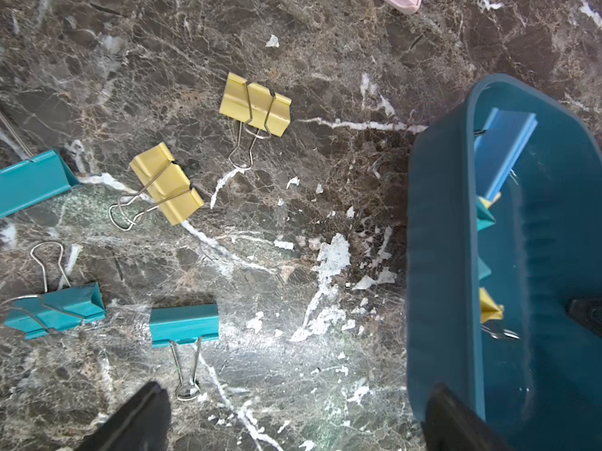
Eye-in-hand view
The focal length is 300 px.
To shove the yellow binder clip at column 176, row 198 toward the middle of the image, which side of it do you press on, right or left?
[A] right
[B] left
[B]
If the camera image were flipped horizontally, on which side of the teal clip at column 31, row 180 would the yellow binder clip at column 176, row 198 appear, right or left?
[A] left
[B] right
[A]
